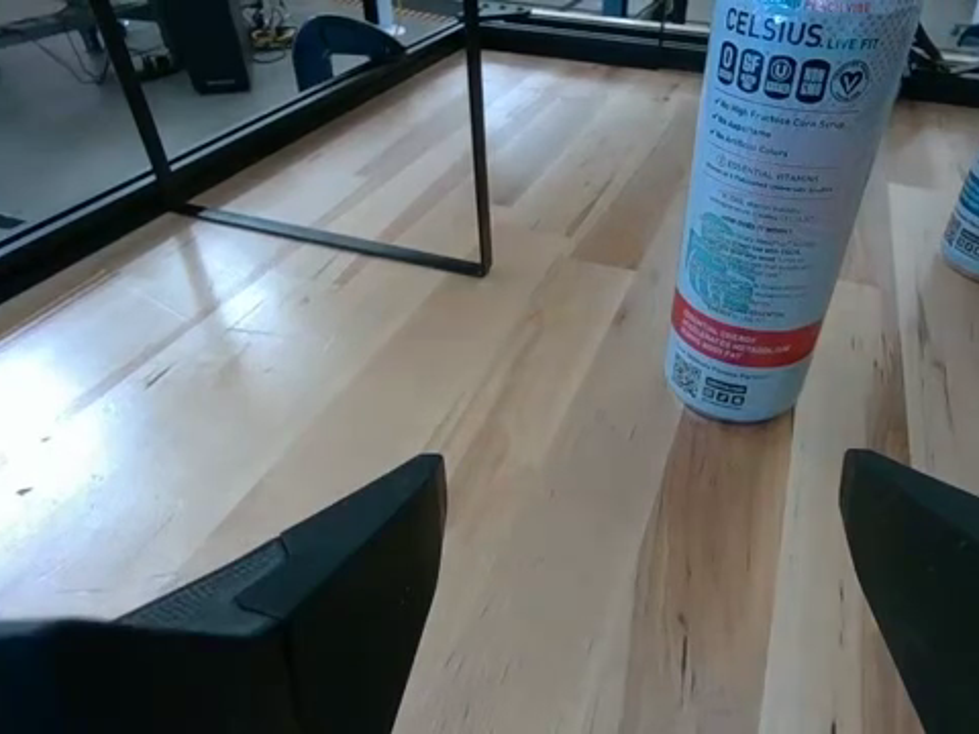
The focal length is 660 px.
Q: Shift needed to aim at the Peach Vibe can, excluding any forward motion, in centimetres?
A: Right by 5 cm / up by 3 cm
Q: Measured only along the gripper's pointing direction, how far away from the fingertips is the Peach Vibe can, in centimetres?
A: 11 cm
